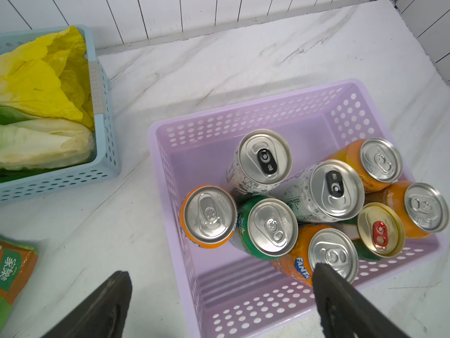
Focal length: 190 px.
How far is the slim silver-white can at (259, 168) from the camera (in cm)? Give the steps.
Physical size ≈ 5.1 cm
Edges: (238, 145), (275, 186)
Size in the image = √((275 - 238)² + (186 - 145)²) = 55 px
Depth = focal length × physical size / size in the image = 190 × 5.1 / 55 = 17.6 cm
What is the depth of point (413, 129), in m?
0.379
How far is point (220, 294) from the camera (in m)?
0.272
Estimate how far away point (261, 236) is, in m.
0.190
